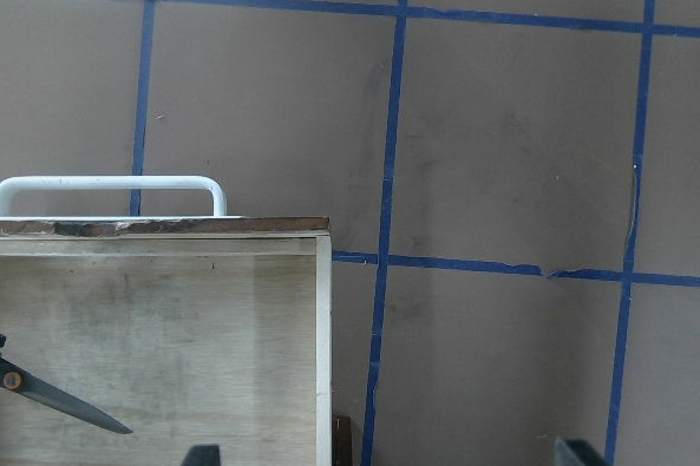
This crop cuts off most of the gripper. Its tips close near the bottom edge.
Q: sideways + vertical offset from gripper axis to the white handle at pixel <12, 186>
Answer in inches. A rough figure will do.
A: 10 in left, 3 in up
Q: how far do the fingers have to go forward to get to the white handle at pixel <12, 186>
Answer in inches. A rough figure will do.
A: About 9 in
